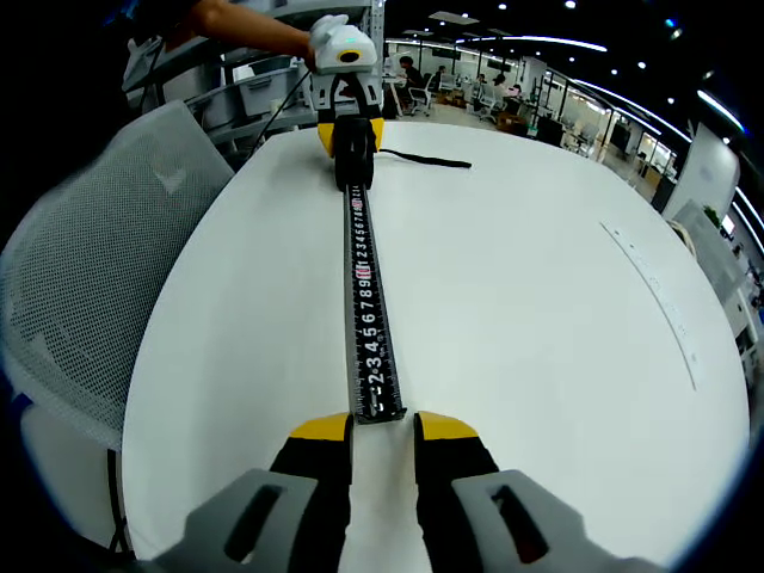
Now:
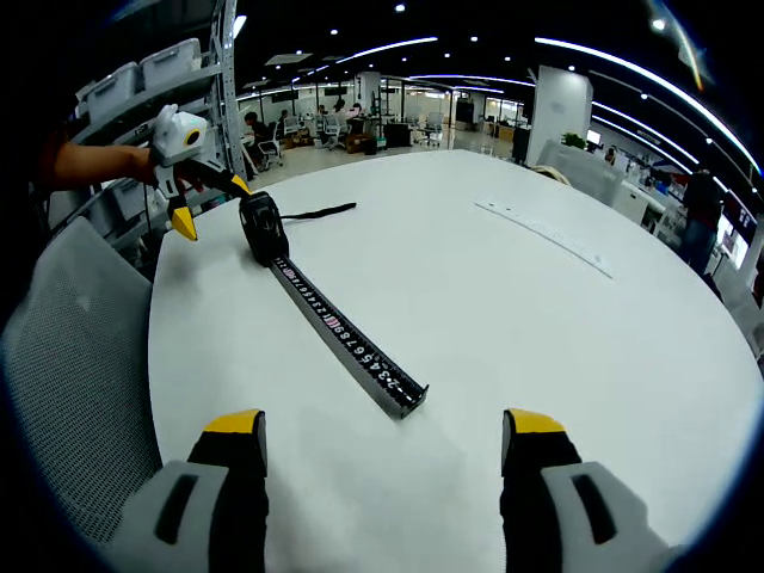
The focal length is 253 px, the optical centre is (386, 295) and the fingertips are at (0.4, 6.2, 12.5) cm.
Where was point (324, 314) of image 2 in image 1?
[361, 260]
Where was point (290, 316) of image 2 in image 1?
[333, 251]
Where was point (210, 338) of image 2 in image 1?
[249, 241]
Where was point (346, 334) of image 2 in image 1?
[368, 293]
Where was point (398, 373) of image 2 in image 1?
[389, 369]
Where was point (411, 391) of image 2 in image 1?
[388, 400]
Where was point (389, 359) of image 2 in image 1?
[391, 347]
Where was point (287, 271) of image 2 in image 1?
[356, 201]
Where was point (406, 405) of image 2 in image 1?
[373, 413]
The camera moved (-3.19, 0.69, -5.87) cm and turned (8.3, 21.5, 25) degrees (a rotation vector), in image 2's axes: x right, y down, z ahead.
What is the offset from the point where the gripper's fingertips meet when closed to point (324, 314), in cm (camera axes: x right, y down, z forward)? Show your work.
Match in image 1: (361, 260)
Lens distortion: small
Corrected for the turn = (361, 260) rotated by (-8.3, -21.5, -25) degrees = (254, 332)
Parallax in x = 254 - 324 = -70 px
Pixels from centre = 254 - 386 = -132 px
Depth = (focal length × move right - pixels from centre × move ahead) / parallax = (253 × (-3.19) - (-132) × (-5.87)) / (-70) = (-807.07 - 774.84) / (-70) = -1581.91 / (-70) = 22.6 cm
Right of the camera ≈ -5.7 cm
Down from the camera ≈ 1.8 cm
From the fingertips = (right, down, depth) - fingertips = (-5.7, 1.8, 22.6) - (0.4, 6.2, 12.5) = (-6.1, -4.4, 10.1) cm
Would the fingertips close on that exact spot? no
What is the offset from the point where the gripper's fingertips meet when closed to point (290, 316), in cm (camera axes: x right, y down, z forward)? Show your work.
Match in image 1: (333, 251)
Lens distortion: small
Corrected for the turn = (333, 251) rotated by (-8.3, -21.5, -25) degrees = (215, 337)
Parallax in x = 215 - 290 = -75 px
Pixels from centre = 215 - 386 = -171 px
Depth = (focal length × move right - pixels from centre × move ahead) / parallax = (253 × (-3.19) - (-171) × (-5.87)) / (-75) = (-807.07 - 1003.77) / (-75) = -1810.84 / (-75) = 24.1 cm
Right of the camera ≈ -9.6 cm
Down from the camera ≈ 2.2 cm
From the fingertips = (right, down, depth) - fingertips = (-9.6, 2.2, 24.1) - (0.4, 6.2, 12.5) = (-10.0, -4.0, 11.6) cm
Would the fingertips close on that exact spot? no
